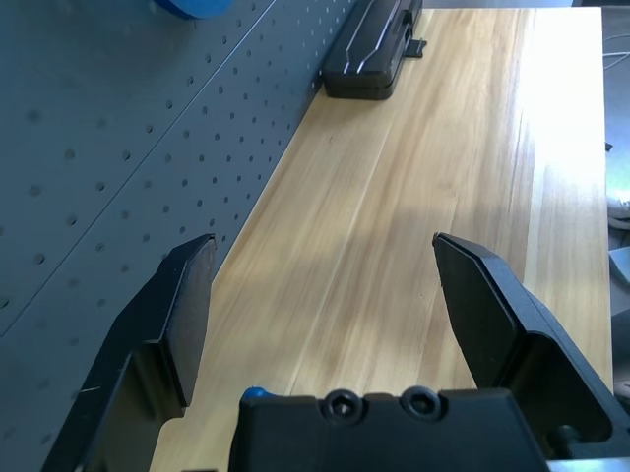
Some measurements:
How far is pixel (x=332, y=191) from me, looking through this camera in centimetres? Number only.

37.5

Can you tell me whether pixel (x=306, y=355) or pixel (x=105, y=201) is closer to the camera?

pixel (x=105, y=201)

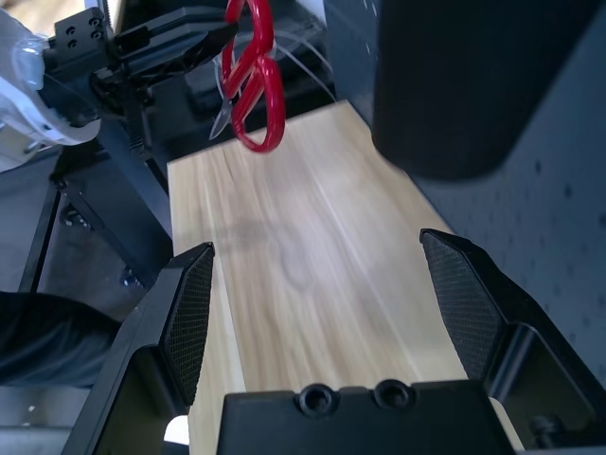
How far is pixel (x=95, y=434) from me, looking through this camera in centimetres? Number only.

6.4

